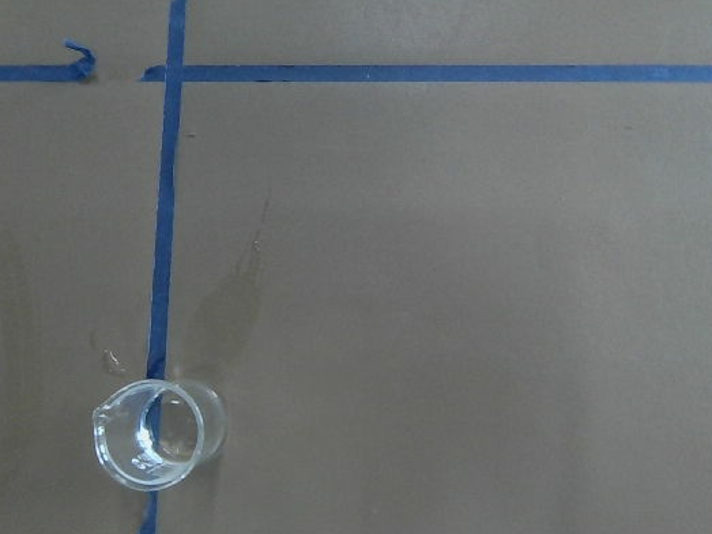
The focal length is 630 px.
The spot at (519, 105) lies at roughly 36.2 cm from the camera.
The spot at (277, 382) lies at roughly 34.5 cm from the camera.
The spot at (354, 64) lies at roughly 36.9 cm from the camera.
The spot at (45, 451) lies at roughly 34.3 cm from the camera.
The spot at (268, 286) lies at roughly 35.2 cm from the camera.
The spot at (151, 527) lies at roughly 33.6 cm from the camera.
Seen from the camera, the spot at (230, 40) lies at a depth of 37.3 cm.
